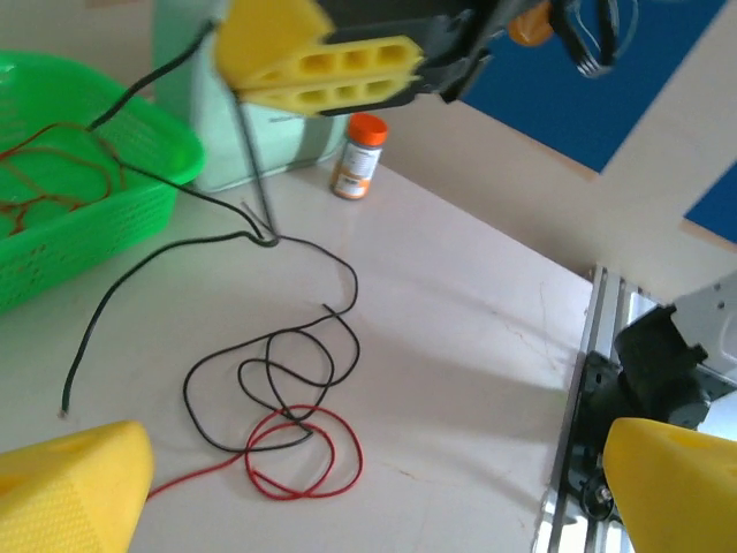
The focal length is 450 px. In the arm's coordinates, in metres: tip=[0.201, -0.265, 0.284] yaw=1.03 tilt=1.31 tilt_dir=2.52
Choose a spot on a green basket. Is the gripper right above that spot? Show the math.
Green basket: at (62, 241)
Spot straight below the gripper: below the picture
Error right in the picture ≈ -0.199 m
Error up in the picture ≈ 0.235 m
Picture right, in the arm's axes = (cos(yaw), sin(yaw)) = (cos(1.03), sin(1.03)) = (0.515, 0.857)
Picture up, in the arm's axes = (-sin(yaw), cos(yaw)) = (-0.857, 0.515)
Move = error right * picture right + error up * picture up = -0.199 * (0.515, 0.857) + 0.235 * (-0.857, 0.515) = (-0.304, -0.050) m
Target = tip + move = (0.201, -0.265) + (-0.304, -0.050) = (-0.103, -0.315) m
Length of the move = sqrt((-0.304)^2 + (-0.050)^2) = 0.308 m
Lined up (within 0.02 m)? 0.308 >= 0.02, so no
